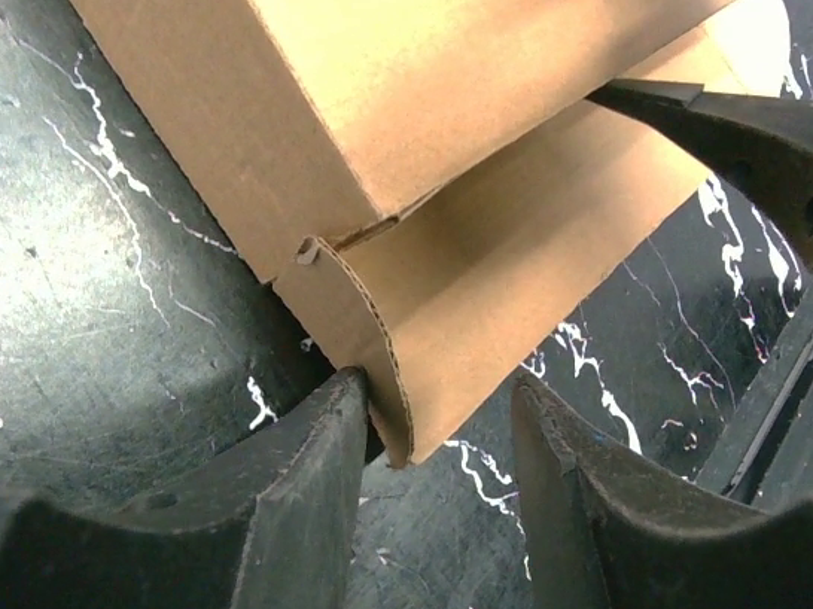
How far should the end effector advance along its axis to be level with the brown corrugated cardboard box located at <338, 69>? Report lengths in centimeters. Around 2.2 cm to go.
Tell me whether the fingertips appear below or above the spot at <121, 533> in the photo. In the photo, the fingertips are above the spot at <121, 533>.
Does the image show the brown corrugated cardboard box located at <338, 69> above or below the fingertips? The brown corrugated cardboard box located at <338, 69> appears above the fingertips in the image.
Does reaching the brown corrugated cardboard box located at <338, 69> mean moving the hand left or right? My answer: left.
